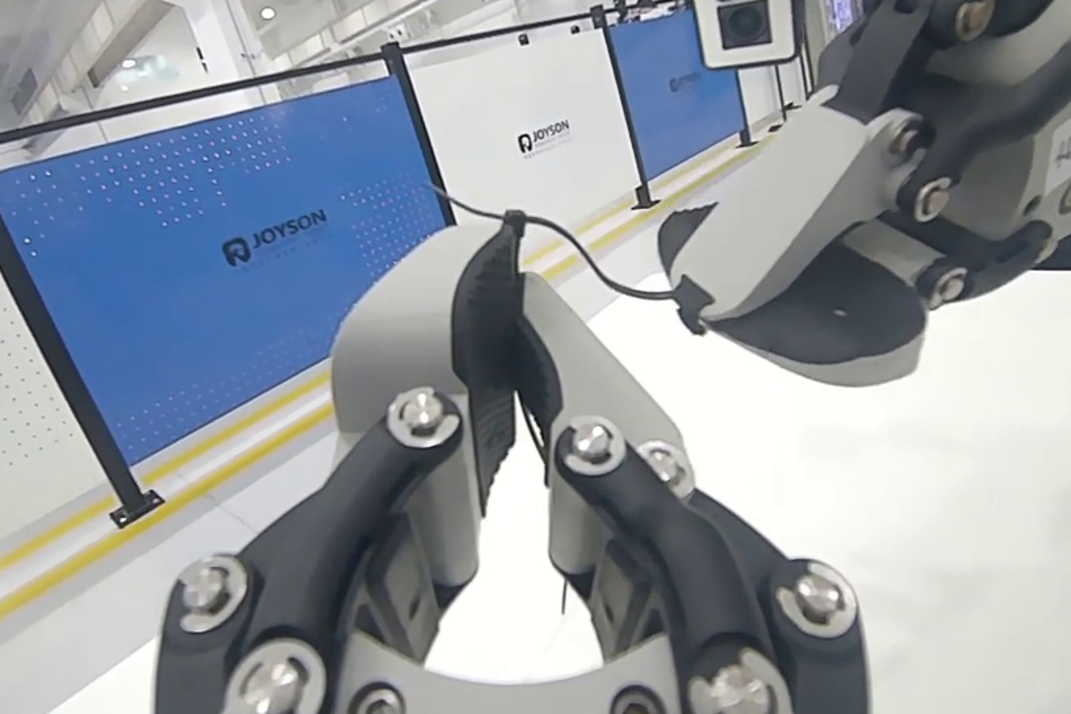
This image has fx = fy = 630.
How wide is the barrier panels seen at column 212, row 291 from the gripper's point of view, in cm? roughly 93.9 cm
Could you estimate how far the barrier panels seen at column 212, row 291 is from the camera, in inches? roughly 82.7 in
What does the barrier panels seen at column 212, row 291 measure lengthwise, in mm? roughly 1445 mm
